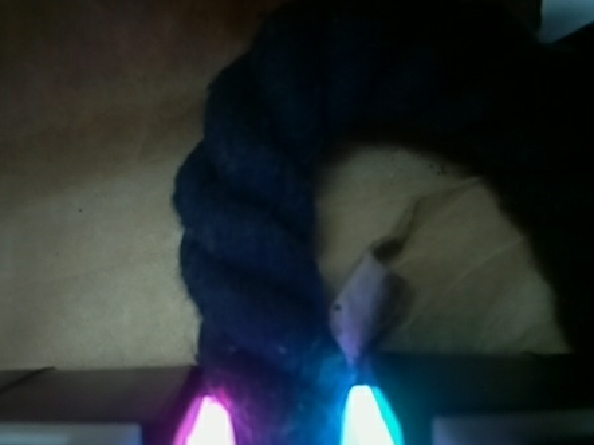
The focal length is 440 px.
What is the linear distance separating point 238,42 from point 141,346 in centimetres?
4.3

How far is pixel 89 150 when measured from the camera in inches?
2.39

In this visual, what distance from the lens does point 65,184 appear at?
6.1 cm

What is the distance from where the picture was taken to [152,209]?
62 mm

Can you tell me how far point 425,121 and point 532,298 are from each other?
1.19 inches

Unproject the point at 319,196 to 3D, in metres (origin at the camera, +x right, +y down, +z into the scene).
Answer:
(0.003, -0.004, 0.064)

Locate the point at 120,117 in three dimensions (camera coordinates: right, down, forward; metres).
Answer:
(-0.025, -0.015, 0.060)

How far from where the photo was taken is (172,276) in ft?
0.199

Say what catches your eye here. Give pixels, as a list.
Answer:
- blue rope (262,263)

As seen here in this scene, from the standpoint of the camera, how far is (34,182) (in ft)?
0.197

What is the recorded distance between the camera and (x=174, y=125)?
0.062m

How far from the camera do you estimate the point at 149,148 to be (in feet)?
0.203

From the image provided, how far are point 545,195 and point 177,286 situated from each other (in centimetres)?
4.9

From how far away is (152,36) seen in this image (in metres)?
0.057

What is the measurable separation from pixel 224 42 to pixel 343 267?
0.035 m
